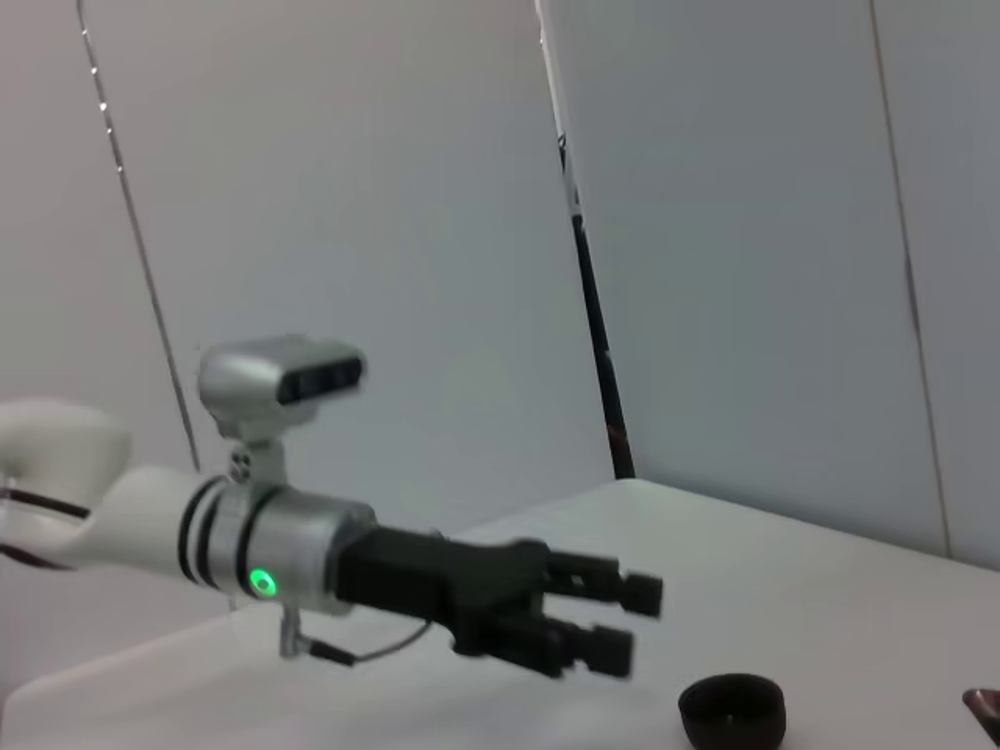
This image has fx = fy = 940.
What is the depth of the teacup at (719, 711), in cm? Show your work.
True span ≈ 5.1 cm
Opposite edges: (680, 711), (785, 711)
Span in the image = 785 − 680 = 105 px
Depth = focal length × true span ÷ span in the image = 940 × 5.1 ÷ 105 = 45.7 cm
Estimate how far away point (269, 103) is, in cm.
80.4
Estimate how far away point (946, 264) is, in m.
0.599
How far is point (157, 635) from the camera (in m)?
0.795
